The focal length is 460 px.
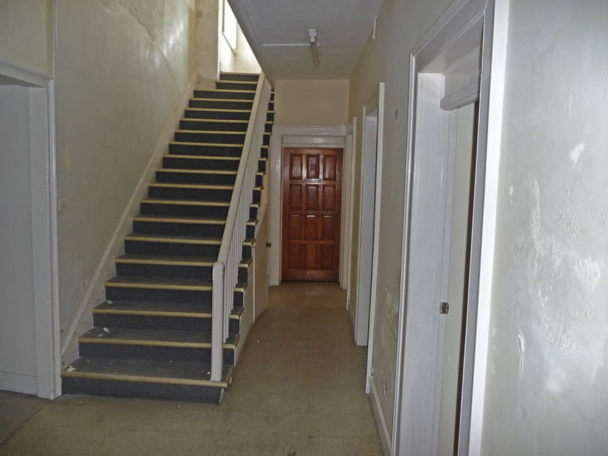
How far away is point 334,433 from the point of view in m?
2.83

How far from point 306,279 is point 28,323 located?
416 cm

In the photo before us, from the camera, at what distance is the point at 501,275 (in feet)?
3.88

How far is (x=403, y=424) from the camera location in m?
2.26

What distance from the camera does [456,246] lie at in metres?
2.24

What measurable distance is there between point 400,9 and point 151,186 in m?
3.20

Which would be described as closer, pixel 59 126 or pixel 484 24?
pixel 484 24

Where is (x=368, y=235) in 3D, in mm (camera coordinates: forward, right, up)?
(4277, 601, -68)

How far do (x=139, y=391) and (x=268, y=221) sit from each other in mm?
2799

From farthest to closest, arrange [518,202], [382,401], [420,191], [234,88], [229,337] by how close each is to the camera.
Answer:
[234,88]
[229,337]
[382,401]
[420,191]
[518,202]

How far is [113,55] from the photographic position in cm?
392

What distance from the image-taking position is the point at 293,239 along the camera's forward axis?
671 centimetres

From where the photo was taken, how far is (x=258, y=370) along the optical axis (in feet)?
12.1

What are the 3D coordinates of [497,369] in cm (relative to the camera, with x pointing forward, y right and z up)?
(119, 50, -37)

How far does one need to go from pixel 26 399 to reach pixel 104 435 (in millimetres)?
765

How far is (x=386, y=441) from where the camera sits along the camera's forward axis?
8.44 feet

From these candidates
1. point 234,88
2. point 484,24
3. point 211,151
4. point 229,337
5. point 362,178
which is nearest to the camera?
point 484,24

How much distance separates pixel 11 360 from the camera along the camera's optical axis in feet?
10.3

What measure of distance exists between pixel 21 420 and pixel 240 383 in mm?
1417

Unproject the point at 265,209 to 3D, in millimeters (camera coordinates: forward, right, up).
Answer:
(5133, -437, 203)

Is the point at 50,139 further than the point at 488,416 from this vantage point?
Yes

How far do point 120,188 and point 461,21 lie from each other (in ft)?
11.4

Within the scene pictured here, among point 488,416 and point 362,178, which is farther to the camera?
point 362,178
